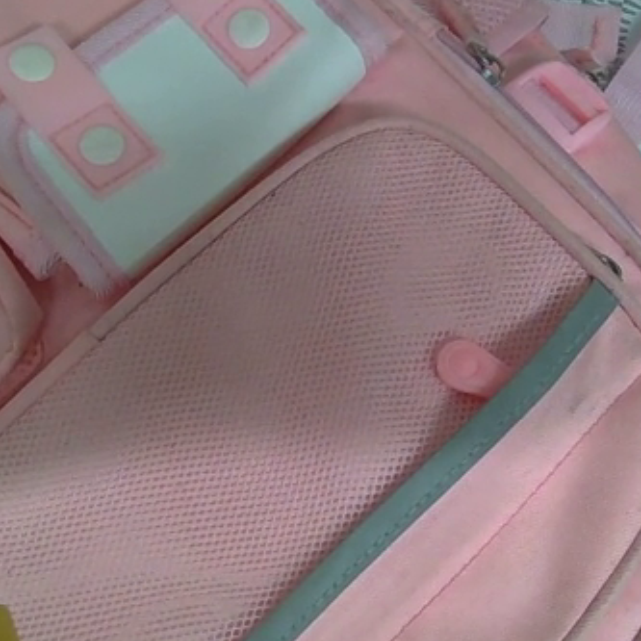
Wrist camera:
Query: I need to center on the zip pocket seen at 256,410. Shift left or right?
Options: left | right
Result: left
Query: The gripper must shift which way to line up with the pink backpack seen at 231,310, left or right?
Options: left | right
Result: left
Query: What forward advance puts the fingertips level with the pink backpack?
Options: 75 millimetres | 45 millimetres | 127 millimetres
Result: 127 millimetres
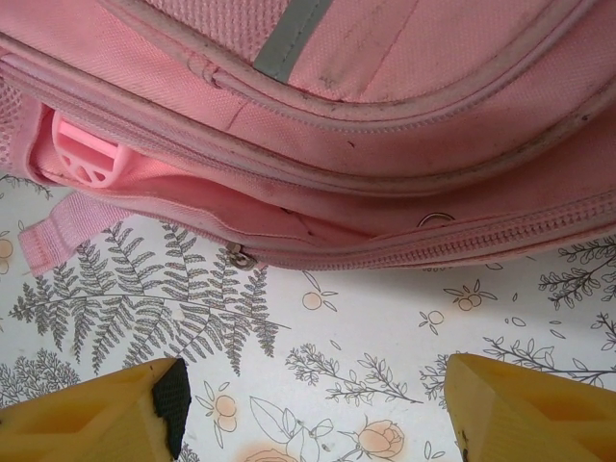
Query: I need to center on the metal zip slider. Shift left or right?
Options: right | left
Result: left
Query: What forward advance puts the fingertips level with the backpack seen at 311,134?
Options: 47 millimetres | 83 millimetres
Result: 47 millimetres
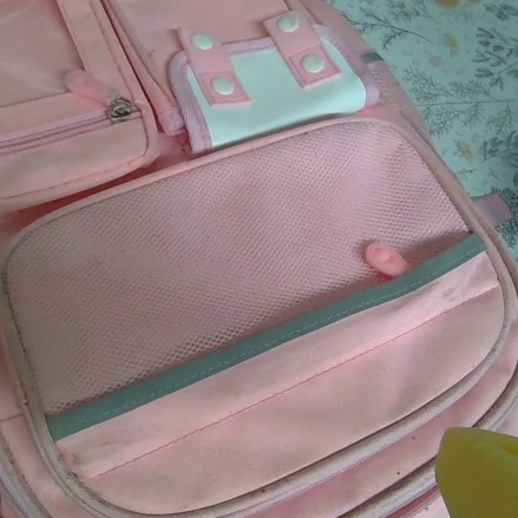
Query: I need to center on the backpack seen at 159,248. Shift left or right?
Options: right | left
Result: left
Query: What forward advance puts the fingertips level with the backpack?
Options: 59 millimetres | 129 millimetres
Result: 129 millimetres
